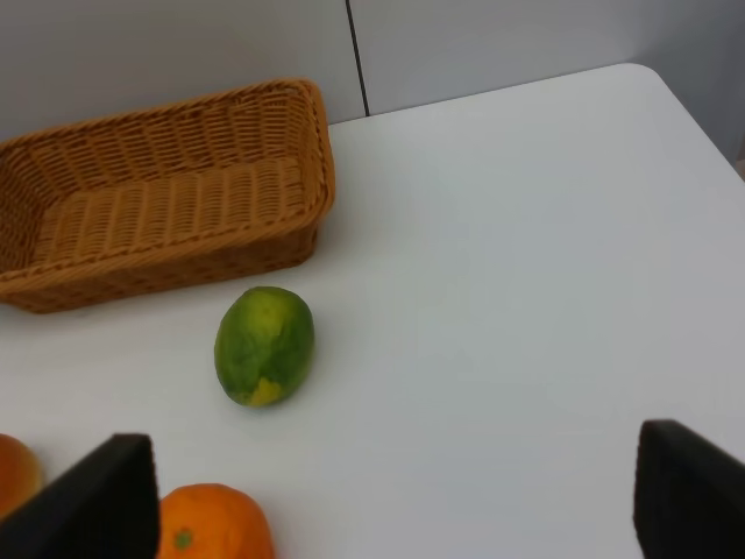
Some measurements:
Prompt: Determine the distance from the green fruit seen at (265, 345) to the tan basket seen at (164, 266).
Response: 132 mm

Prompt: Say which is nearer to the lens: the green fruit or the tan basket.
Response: The green fruit

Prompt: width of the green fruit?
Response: 64 mm

